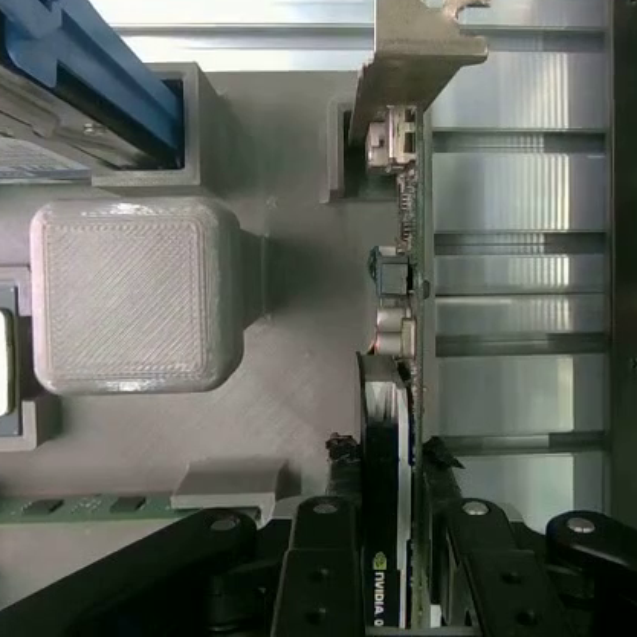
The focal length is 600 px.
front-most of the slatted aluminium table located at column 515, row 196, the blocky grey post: The blocky grey post.
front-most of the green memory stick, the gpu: The gpu.
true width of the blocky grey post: 30mm.
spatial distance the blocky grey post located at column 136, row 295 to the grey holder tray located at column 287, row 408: 153mm.
